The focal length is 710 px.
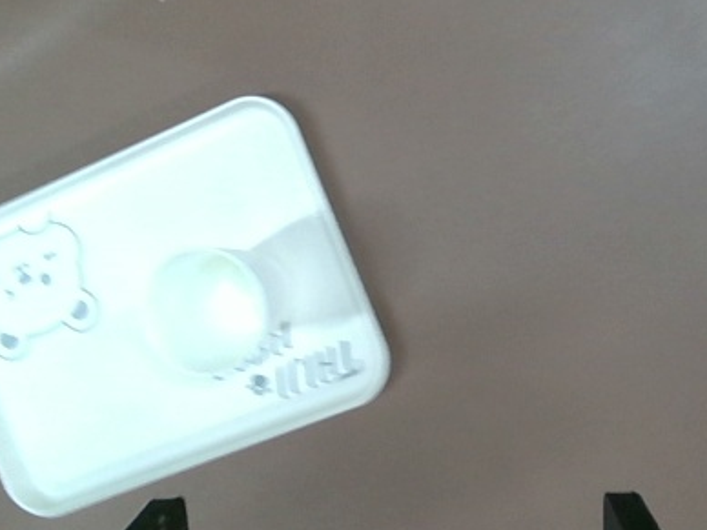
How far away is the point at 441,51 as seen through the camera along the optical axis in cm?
45.1

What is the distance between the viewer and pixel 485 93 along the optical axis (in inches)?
17.60

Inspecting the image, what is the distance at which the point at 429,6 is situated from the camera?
451 mm

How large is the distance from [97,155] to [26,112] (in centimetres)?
6.3

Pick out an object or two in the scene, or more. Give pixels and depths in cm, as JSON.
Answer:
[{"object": "tray", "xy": [57, 430], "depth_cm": 54.8}]

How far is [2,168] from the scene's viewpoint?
54.0 centimetres

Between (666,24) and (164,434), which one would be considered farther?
(164,434)

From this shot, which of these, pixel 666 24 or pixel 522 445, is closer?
pixel 666 24

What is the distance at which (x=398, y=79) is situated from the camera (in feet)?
1.51

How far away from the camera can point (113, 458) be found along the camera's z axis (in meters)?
0.54

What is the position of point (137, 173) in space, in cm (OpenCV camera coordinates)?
(-14.8, -6.4, 51.0)

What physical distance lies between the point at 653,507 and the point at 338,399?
22.2cm

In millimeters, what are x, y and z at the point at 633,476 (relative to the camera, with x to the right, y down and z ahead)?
(184, 140, 448)

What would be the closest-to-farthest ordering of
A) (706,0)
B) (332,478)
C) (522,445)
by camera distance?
1. (706,0)
2. (522,445)
3. (332,478)

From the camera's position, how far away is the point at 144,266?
51.7 centimetres

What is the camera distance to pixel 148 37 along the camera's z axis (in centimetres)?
50.1

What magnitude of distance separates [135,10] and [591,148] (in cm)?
32.4
